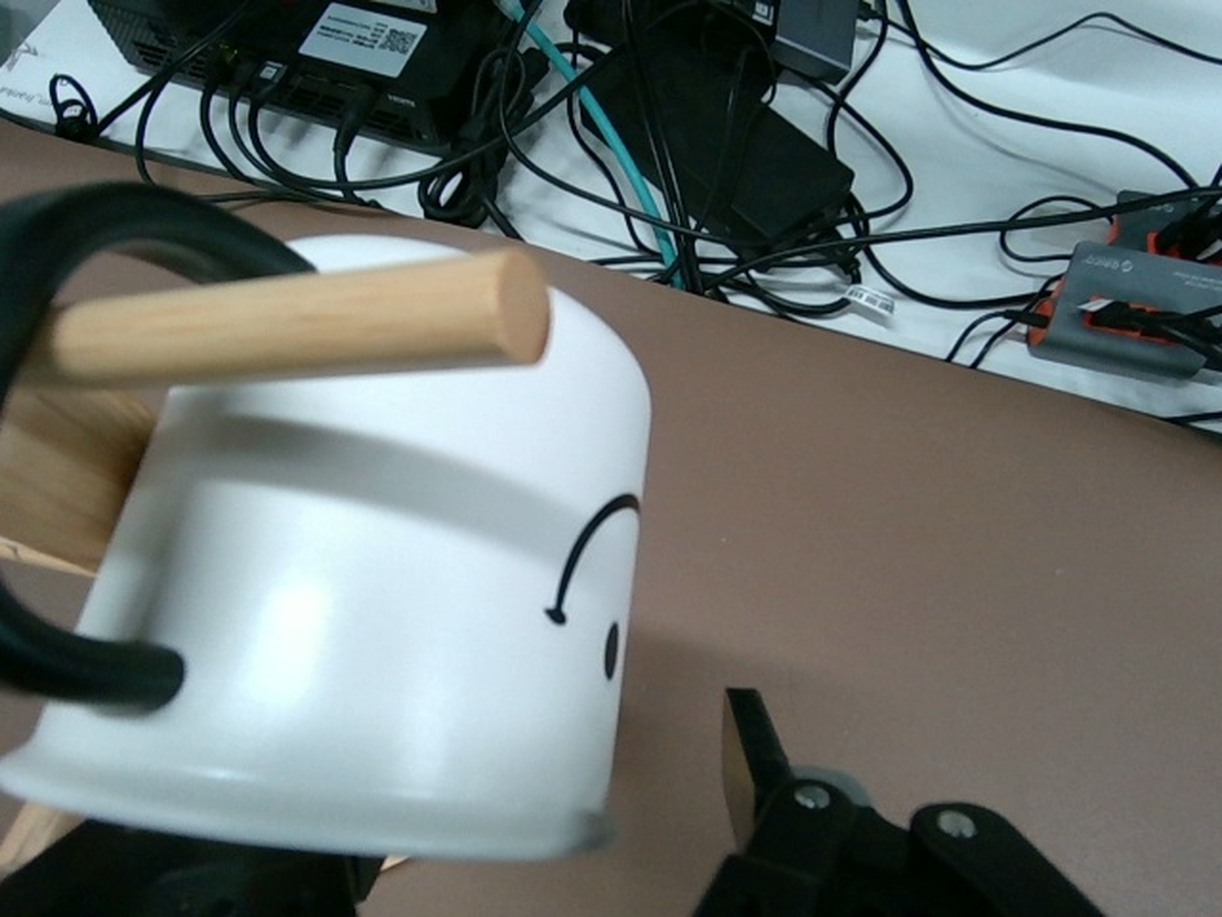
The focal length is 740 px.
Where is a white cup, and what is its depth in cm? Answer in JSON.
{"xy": [379, 564], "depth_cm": 9.6}
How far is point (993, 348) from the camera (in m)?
0.466
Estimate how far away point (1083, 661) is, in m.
0.381
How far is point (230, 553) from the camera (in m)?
0.095
